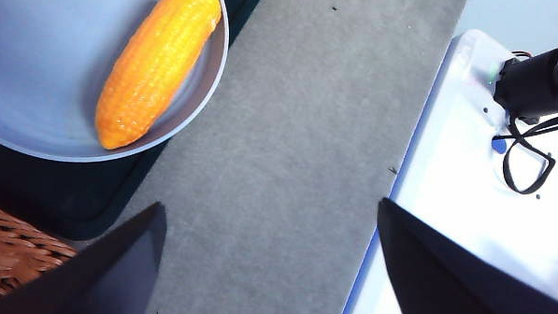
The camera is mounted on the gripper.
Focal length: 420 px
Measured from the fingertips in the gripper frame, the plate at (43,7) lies 170 mm to the left, 31 mm up and 215 mm forward.
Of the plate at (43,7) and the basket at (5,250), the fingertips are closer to the basket.
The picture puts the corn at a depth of 293 mm.
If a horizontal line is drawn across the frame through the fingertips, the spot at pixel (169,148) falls above it.
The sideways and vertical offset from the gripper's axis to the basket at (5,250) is 153 mm to the left and 88 mm down.
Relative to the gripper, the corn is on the left.
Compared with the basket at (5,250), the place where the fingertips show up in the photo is higher.
